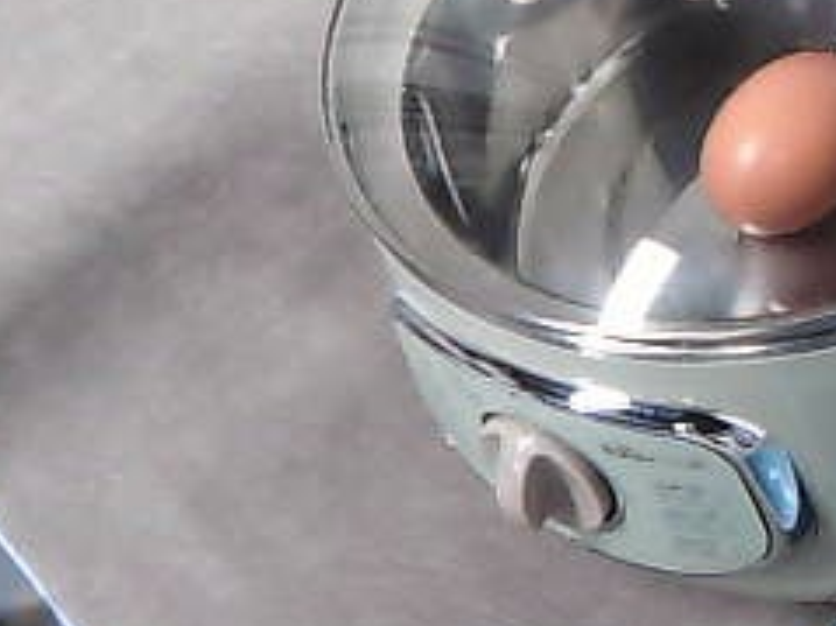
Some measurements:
Which object is larger in real-world size, the knob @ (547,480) or the brown egg? Answer: The brown egg.
which way does the knob need to move to get to the brown egg? left or right? Answer: Right.
